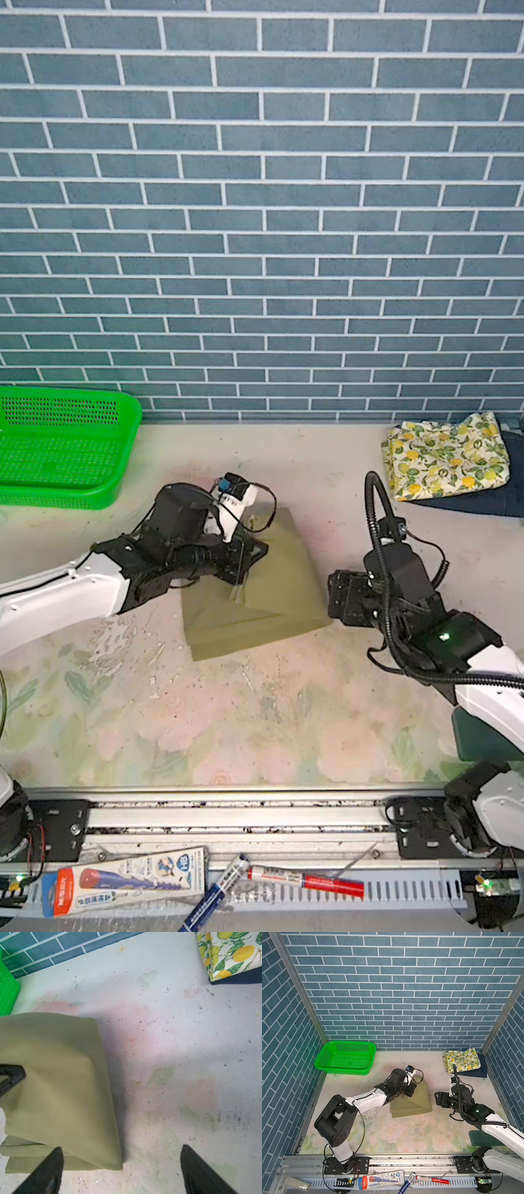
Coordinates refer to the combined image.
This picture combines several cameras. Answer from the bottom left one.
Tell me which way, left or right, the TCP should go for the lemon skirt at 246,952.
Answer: right
